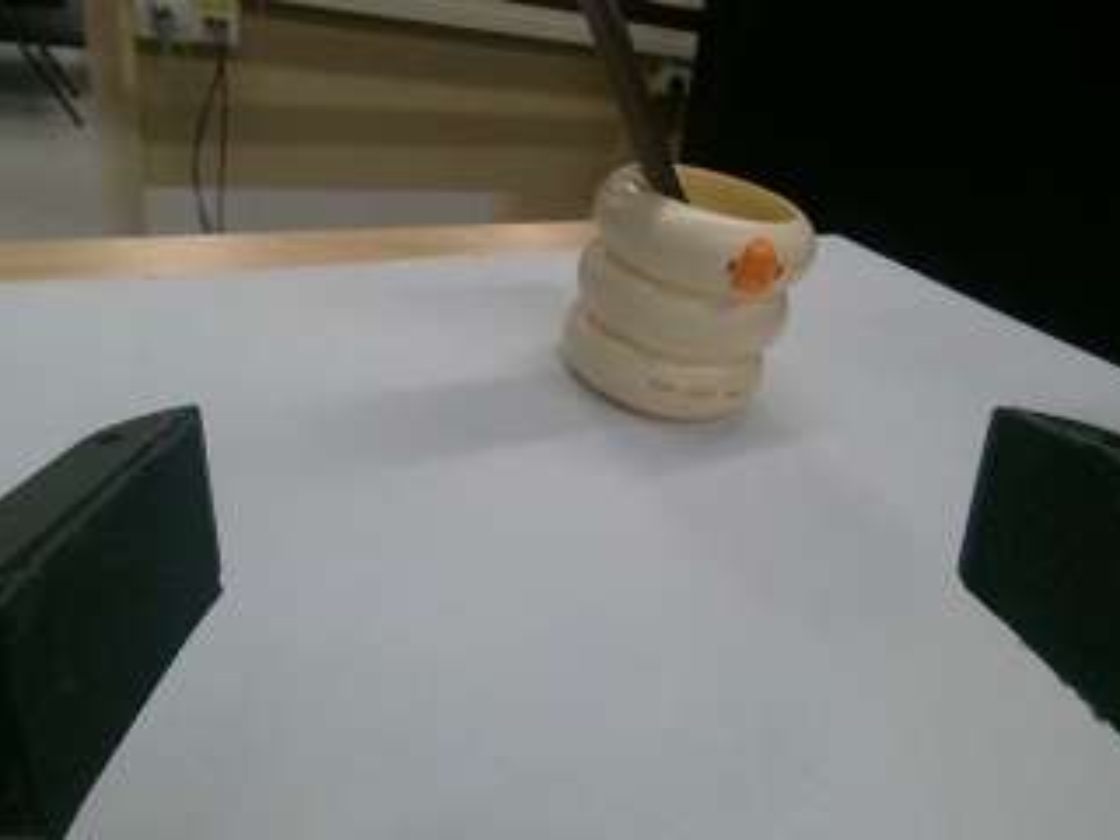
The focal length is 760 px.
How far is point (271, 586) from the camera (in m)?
0.234
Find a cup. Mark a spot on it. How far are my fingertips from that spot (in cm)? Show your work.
Where the fingertips would meet: pixel (576, 463), depth ≈ 11.2 cm
Cup: pixel (691, 267), depth ≈ 31.8 cm
Forward = object depth − fingertip depth = 31.8 − 11.2 = 20.6 cm
Right of the fingertips ≈ 6.8 cm
Down from the fingertips ≈ -7.0 cm
Distance = √(forward² + right² + down²) = √(20.6² + 6.8² + (-7.0)²) = 22.8 cm
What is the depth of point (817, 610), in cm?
27.1
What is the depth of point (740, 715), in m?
0.226
